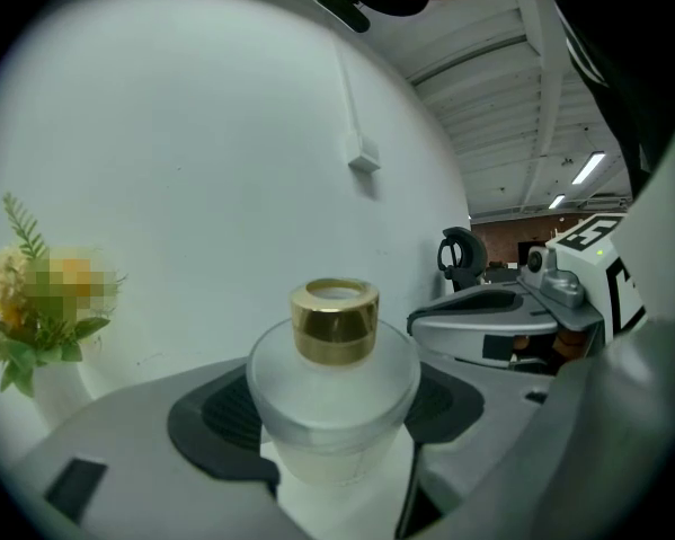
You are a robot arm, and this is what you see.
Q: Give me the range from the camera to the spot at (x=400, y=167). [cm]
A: about 57.2 cm
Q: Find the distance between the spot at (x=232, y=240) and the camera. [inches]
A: about 8.7 in
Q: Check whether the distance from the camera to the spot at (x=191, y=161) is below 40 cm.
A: yes
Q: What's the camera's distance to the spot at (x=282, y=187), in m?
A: about 0.274 m
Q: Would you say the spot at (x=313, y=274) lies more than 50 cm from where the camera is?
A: no
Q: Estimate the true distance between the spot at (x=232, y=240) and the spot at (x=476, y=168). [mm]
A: about 3676 mm
